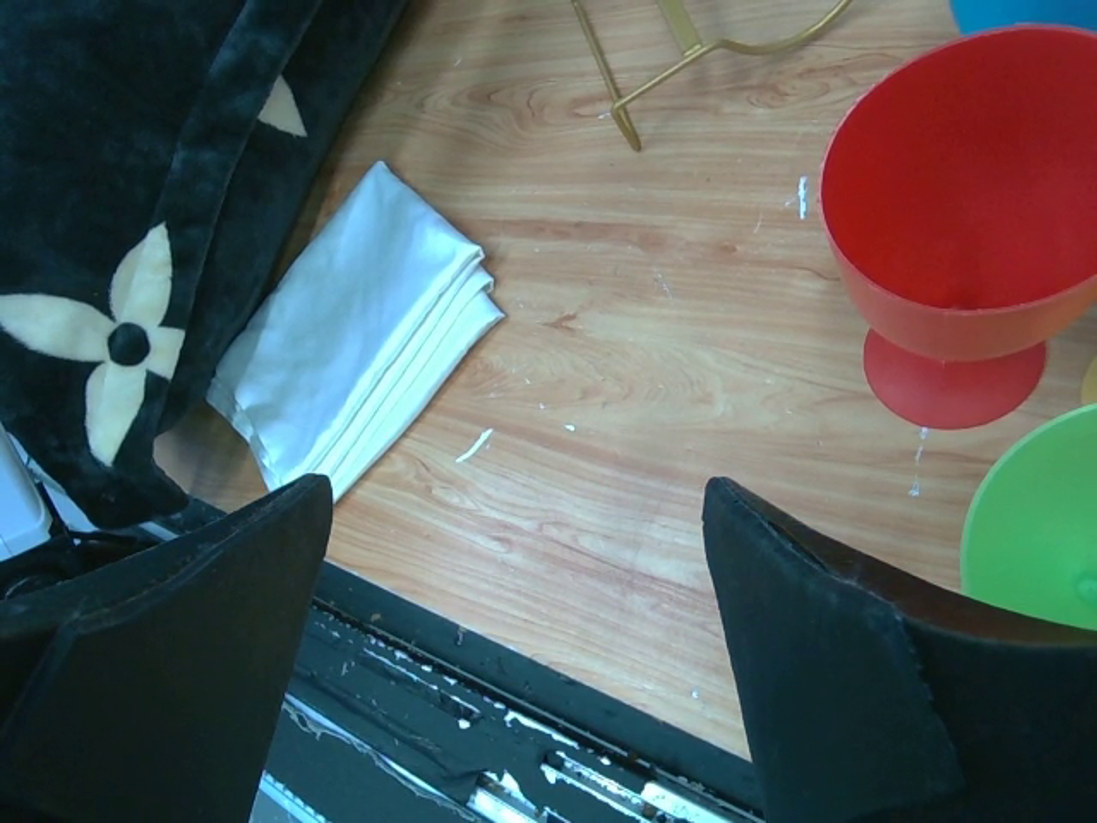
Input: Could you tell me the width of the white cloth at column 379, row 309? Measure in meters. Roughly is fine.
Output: 0.23
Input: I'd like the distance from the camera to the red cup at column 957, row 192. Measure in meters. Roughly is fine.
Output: 0.23
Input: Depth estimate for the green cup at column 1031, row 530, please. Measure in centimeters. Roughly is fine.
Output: 20
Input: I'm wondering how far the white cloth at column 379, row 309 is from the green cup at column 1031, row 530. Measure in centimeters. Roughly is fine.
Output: 42
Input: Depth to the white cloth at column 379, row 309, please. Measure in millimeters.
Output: 498
